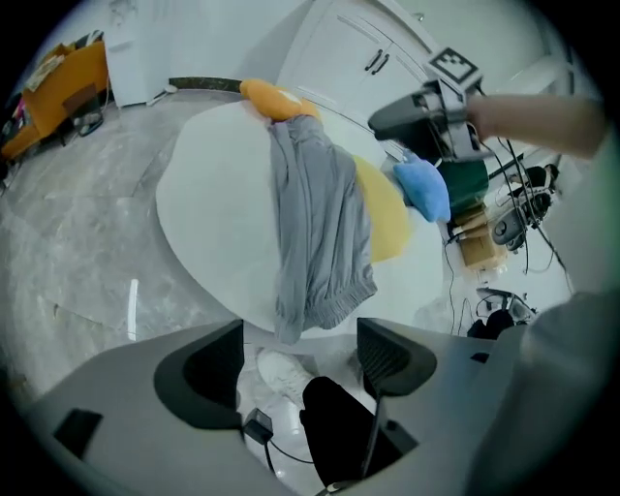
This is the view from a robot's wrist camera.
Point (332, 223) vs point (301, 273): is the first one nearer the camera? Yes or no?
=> no
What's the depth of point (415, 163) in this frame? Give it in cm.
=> 43.8
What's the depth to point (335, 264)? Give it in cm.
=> 23.9
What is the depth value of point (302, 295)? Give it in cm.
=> 20.4
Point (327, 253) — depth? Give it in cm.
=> 23.7
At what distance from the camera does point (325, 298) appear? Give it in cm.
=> 22.8
